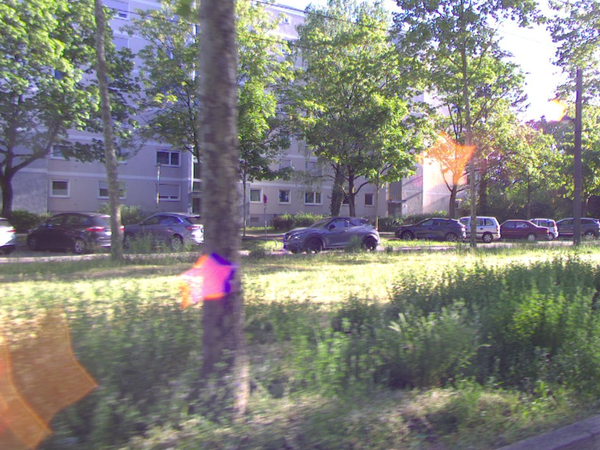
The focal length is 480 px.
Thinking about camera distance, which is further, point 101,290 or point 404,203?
point 404,203

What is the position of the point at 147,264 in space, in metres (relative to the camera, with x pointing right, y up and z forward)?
(-3.47, -0.86, 11.49)

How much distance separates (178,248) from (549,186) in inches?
2209

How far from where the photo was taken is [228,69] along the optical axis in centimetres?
299

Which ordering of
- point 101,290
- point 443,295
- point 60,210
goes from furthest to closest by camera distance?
point 60,210 → point 101,290 → point 443,295

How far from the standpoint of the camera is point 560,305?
14.0ft

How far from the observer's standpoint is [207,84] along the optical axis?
2.89 m

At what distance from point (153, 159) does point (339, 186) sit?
50.3 ft

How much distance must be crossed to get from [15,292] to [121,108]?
1840 cm

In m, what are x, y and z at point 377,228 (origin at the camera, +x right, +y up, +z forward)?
(3.39, -0.17, 20.40)

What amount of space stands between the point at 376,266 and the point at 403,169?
1616 cm

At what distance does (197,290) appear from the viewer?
8.08 m

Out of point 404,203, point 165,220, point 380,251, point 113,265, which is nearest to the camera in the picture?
point 113,265

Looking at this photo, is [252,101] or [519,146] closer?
[252,101]

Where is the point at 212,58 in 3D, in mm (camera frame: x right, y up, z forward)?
(-515, 958, 2906)

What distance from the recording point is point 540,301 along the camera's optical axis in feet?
14.2

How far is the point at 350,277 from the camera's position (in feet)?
30.7

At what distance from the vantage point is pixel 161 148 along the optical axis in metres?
40.9

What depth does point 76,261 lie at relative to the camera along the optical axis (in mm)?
11269

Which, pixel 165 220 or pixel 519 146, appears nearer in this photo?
pixel 165 220

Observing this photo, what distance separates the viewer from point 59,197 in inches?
1482

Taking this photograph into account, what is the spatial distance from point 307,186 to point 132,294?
39545 mm

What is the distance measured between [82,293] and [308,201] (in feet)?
131
